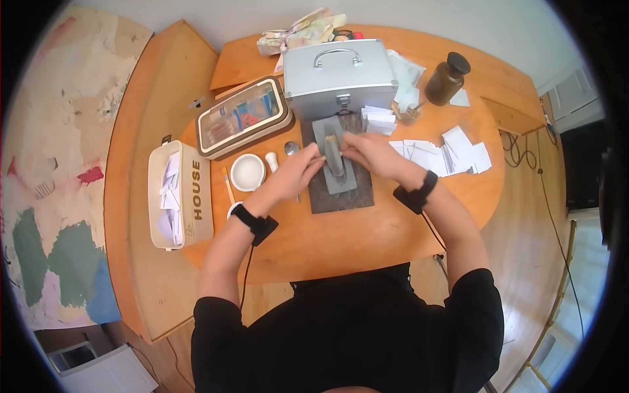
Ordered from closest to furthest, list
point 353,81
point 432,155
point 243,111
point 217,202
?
point 353,81, point 432,155, point 243,111, point 217,202

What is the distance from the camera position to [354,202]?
454mm

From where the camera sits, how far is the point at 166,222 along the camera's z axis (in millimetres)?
481

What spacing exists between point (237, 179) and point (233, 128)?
144 mm

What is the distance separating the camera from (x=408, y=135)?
47.1 cm

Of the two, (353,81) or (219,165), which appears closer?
(353,81)

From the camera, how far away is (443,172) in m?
0.441

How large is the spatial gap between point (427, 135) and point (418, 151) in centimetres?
8.4

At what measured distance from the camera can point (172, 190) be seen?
46.7 cm

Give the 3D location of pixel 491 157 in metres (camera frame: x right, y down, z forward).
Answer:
(0.569, -0.131, 0.420)

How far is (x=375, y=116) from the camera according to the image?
41.9 centimetres

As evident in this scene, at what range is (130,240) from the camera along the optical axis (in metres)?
0.515

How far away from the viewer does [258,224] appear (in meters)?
0.420

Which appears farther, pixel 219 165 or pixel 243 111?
pixel 219 165

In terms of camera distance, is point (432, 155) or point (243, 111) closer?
point (432, 155)

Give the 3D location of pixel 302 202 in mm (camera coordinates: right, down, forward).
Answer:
(-13, 8, 513)

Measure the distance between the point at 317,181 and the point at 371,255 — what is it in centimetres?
23.2

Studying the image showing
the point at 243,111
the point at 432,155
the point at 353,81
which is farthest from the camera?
the point at 243,111

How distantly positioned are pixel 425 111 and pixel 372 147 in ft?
0.985

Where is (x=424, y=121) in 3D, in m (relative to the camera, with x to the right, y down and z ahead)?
(0.319, -0.214, 0.457)

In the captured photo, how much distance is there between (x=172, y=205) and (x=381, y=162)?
572 mm

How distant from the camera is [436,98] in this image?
1.415ft

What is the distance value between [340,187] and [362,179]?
0.073m
